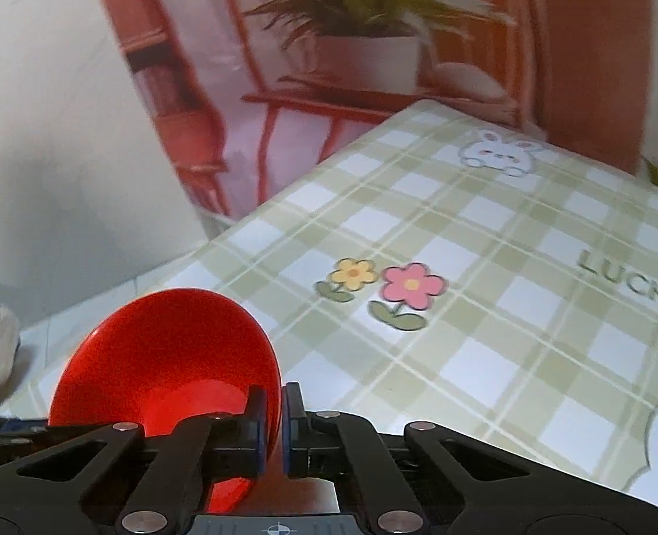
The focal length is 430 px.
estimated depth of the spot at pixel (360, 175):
0.40 metres
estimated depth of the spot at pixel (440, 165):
0.39 metres
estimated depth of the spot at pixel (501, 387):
0.23 metres
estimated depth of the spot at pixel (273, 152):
0.71 metres
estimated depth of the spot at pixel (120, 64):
0.76 metres
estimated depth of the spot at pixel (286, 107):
0.65 metres
